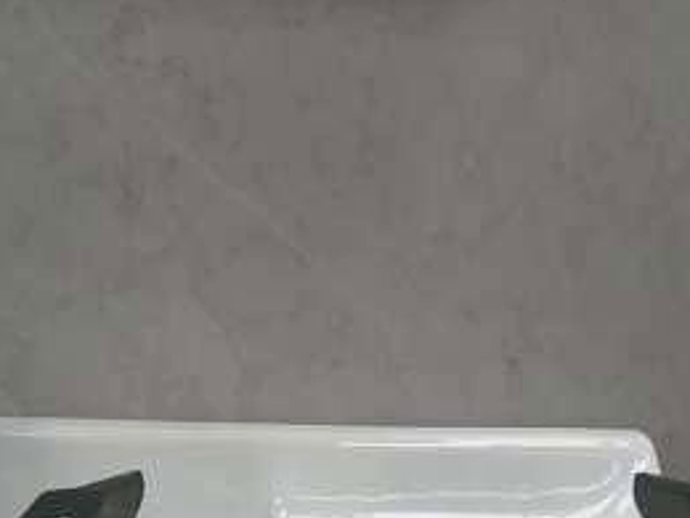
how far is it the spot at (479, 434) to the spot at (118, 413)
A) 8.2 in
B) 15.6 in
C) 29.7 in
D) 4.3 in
A
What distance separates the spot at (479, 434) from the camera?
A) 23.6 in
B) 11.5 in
A
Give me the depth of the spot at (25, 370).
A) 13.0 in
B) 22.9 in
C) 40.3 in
B
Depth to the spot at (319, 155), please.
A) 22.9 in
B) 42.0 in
A
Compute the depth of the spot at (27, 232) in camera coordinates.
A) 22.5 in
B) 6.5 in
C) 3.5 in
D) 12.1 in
A
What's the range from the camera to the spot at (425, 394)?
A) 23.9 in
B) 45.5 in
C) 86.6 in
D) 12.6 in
A
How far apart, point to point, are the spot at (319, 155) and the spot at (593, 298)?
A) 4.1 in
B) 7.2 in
B
